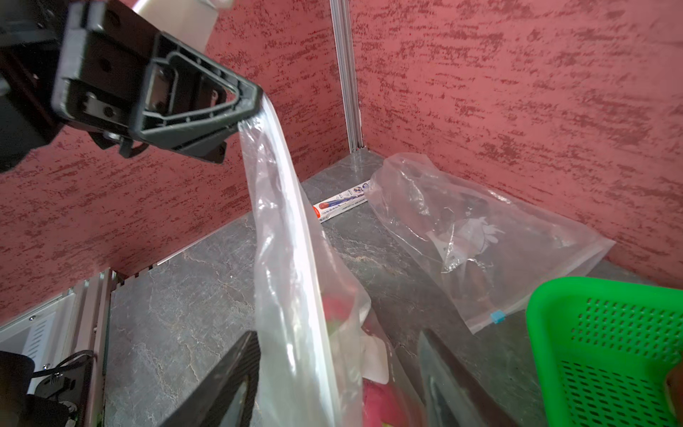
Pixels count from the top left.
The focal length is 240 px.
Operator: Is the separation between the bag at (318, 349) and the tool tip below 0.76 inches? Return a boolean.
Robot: True
